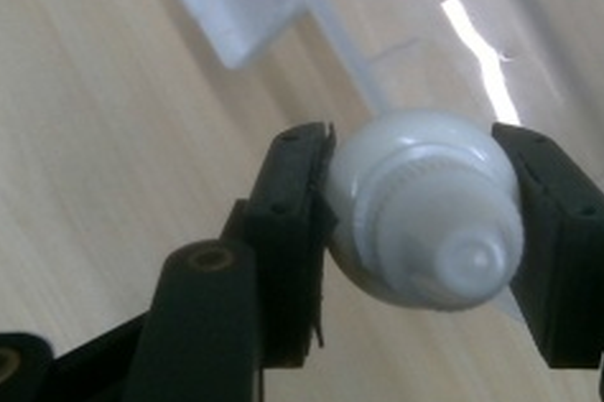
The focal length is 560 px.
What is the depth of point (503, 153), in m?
0.089
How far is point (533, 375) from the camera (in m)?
0.260
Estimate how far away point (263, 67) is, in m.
0.256
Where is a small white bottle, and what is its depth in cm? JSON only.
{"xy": [421, 181], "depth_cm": 7.4}
